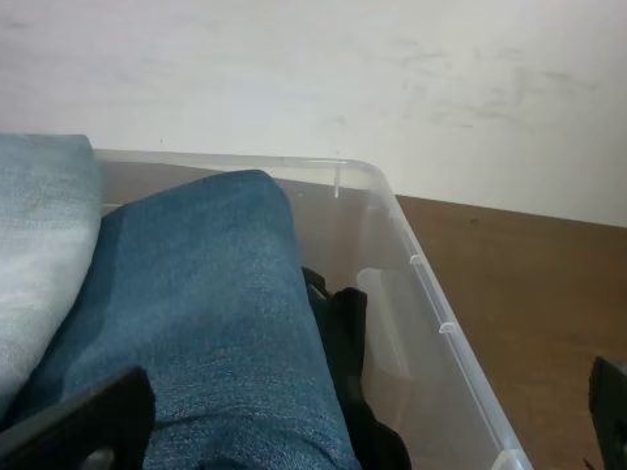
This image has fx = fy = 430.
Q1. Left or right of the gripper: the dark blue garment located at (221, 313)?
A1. Easy: left.

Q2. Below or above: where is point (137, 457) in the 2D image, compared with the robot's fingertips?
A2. In the 2D image, point (137, 457) is below the robot's fingertips.

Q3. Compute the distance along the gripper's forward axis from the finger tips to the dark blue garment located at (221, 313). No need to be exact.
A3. I'd say 0.06 m.

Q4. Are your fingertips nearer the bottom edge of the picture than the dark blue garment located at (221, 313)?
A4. Yes.

